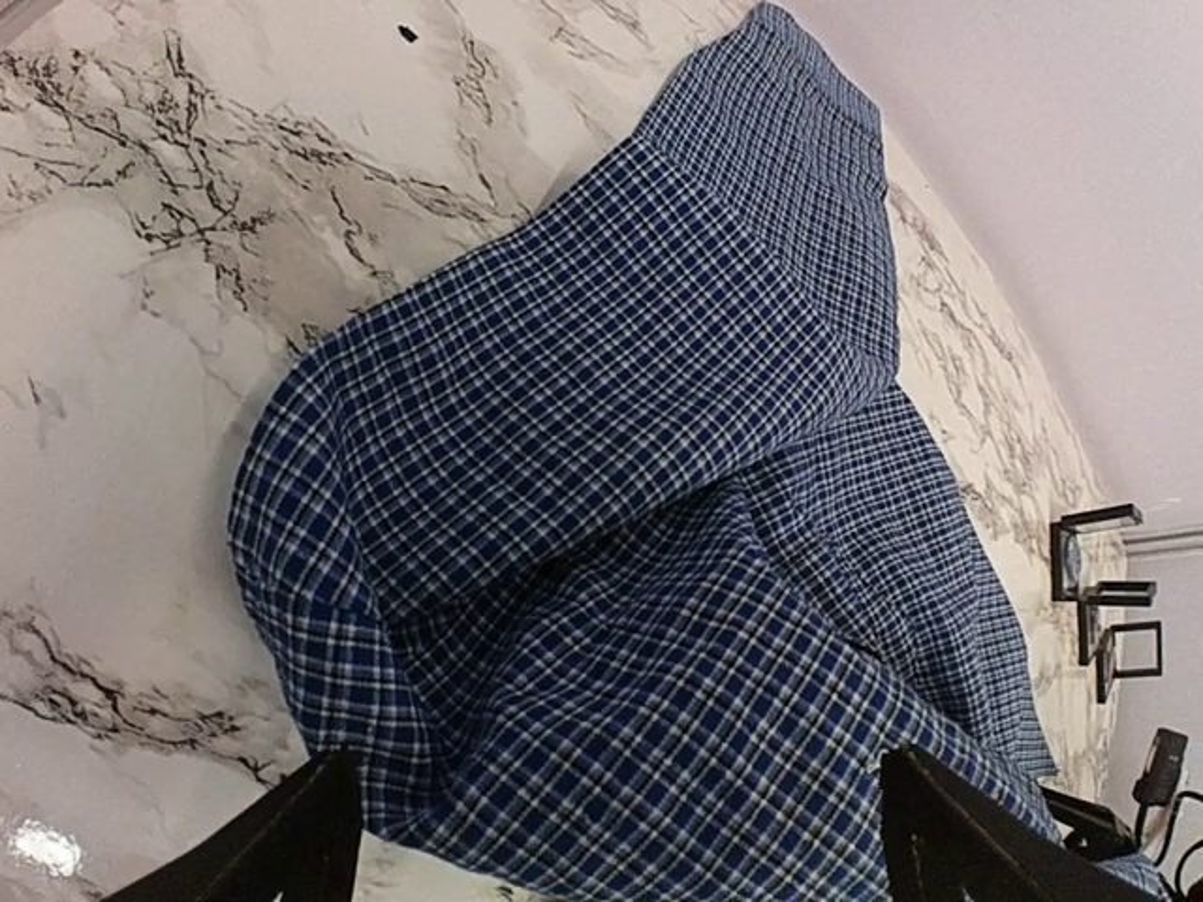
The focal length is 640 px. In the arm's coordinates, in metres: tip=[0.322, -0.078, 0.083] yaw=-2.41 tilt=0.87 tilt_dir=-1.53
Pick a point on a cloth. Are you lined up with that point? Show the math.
Cloth: pixel (604, 544)
Going straight down, the gripper lands at: (525, 753)
Error right in the picture: about 0.039 m
Error up in the picture: about 0.046 m
Picture right, in the arm's axes = (cos(yaw), sin(yaw)) = (cos(-2.41), sin(-2.41)) = (-0.744, -0.668)
Picture up, in the arm's axes = (-sin(yaw), cos(yaw)) = (0.668, -0.744)
Move = error right * picture right + error up * picture up = 0.039 * (-0.744, -0.668) + 0.046 * (0.668, -0.744) = (0.002, -0.060) m
Goal = tip + move = (0.322, -0.078) + (0.002, -0.060) = (0.324, -0.138) m
Length of the move = sqrt(0.002^2 + (-0.060)^2) = 0.060 m
Lined up (within 0.02 m)? 0.060 >= 0.02, so no
